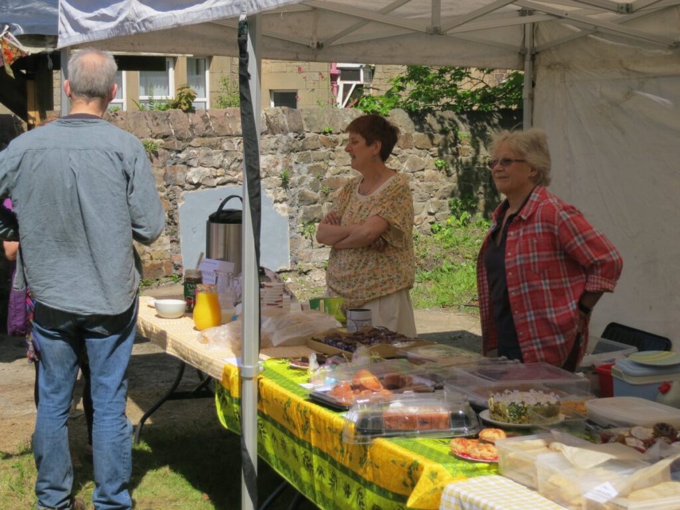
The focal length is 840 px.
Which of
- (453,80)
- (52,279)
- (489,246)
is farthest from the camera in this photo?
(453,80)

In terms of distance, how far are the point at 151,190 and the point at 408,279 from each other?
5.04ft

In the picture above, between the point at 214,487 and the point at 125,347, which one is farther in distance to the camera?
the point at 214,487

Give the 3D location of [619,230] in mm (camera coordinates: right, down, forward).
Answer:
(1764, -153, 5320)

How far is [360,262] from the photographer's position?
4.09 metres

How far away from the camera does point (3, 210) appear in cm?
311

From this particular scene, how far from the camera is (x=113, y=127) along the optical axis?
302 cm

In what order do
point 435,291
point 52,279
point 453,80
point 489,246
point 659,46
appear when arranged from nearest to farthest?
1. point 52,279
2. point 489,246
3. point 659,46
4. point 435,291
5. point 453,80

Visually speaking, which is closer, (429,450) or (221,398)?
(429,450)

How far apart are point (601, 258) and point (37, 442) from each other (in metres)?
2.18

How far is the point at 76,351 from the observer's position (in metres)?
3.09

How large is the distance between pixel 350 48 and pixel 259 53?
2.41 metres

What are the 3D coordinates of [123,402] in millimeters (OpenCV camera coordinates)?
(-804, 548, 3123)

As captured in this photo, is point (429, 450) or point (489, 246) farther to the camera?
point (489, 246)

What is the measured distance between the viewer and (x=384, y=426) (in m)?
2.24

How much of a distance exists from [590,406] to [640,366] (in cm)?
40

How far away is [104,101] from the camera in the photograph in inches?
120

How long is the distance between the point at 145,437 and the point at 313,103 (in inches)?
391

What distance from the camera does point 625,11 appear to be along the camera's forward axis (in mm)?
4621

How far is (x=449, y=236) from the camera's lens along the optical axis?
9680 mm

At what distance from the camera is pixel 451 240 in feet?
31.6

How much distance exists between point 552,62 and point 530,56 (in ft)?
0.50

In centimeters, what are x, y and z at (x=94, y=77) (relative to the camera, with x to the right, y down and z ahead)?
(-87, -63, 297)
